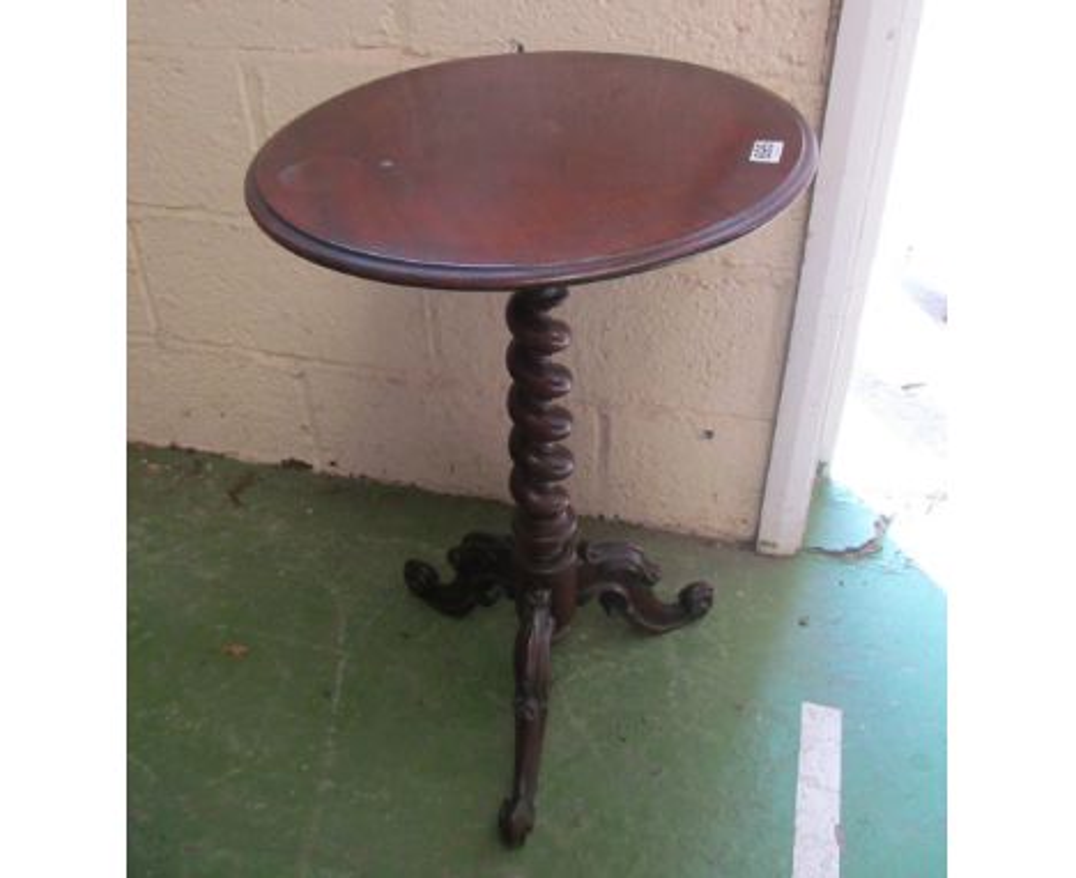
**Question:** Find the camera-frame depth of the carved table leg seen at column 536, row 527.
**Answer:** 61.3 inches

